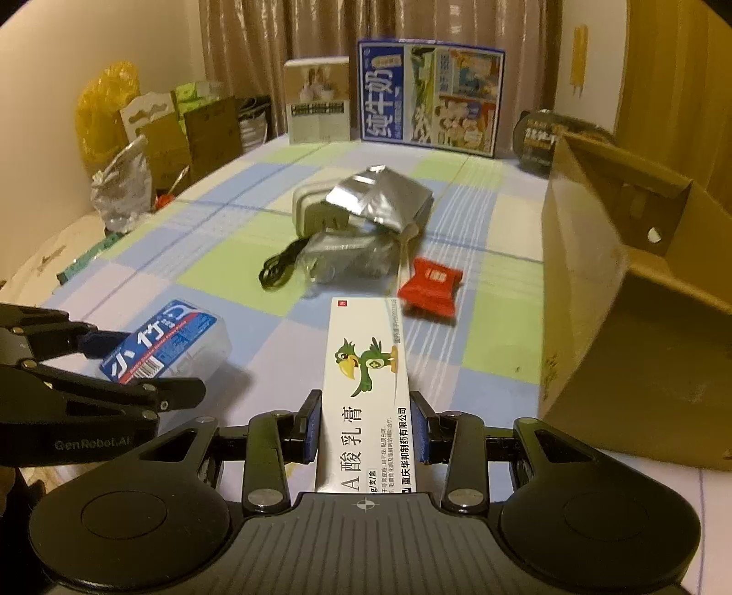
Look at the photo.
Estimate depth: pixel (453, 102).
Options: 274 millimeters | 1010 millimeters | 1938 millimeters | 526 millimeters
526 millimeters

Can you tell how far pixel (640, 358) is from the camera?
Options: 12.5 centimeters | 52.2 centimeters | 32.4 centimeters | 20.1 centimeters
12.5 centimeters

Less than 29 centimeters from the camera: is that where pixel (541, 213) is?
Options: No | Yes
No

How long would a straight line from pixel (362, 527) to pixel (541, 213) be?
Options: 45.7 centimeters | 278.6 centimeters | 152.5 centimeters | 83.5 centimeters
45.7 centimeters

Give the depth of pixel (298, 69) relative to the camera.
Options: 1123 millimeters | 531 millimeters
531 millimeters

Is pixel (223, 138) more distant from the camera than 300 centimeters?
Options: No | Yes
No

